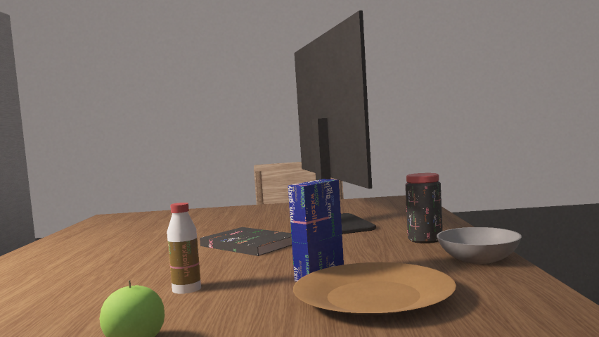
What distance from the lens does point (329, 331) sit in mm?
679

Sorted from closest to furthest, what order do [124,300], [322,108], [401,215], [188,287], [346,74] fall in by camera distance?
[124,300] → [188,287] → [346,74] → [322,108] → [401,215]

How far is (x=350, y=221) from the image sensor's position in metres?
1.359

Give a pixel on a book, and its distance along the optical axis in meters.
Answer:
[247, 240], 1.160 meters

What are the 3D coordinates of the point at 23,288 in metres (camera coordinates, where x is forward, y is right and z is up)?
(0.971, -0.512, -0.223)

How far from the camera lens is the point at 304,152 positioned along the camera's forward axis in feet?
5.200

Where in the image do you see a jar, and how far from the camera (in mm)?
(423, 207), 1100 mm

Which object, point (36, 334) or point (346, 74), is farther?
point (346, 74)

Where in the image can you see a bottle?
(183,250)

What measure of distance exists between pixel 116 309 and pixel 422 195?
2.208 ft

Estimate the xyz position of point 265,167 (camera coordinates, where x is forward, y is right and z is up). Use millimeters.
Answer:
(2492, -162, 3)

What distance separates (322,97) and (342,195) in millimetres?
1225

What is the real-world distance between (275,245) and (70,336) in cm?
49.8

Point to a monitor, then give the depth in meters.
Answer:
(338, 109), 1.222 meters

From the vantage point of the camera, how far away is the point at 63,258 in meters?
1.195

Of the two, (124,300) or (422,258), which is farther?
(422,258)

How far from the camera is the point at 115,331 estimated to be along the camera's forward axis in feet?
2.107

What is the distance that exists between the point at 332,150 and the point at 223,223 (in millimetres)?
419

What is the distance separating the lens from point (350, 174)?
3.860ft

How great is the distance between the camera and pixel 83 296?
89.9 cm

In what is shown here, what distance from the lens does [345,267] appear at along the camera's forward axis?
2.959 ft
